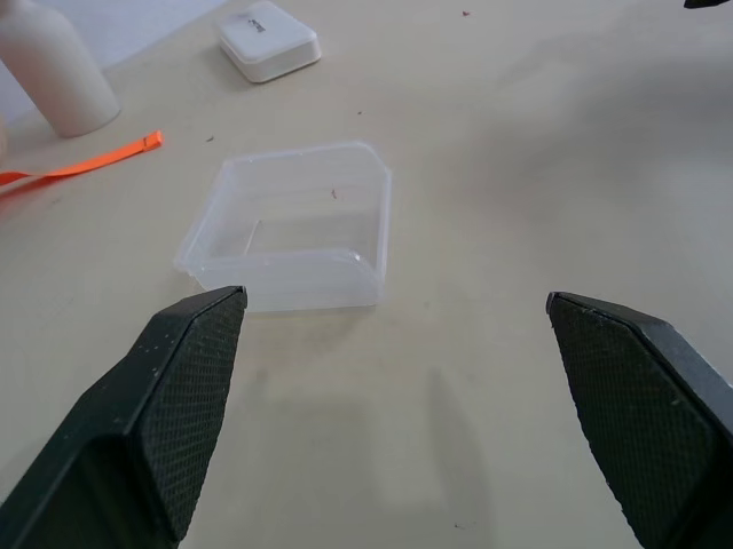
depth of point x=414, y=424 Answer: I'd estimate 18.4 cm.
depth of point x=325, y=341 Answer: I'd estimate 22.0 cm.
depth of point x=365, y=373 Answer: I'd estimate 20.5 cm.
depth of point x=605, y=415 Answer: I'd estimate 7.9 cm.
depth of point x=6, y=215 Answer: I'd estimate 37.1 cm.
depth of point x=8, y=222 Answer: I'd estimate 36.2 cm.
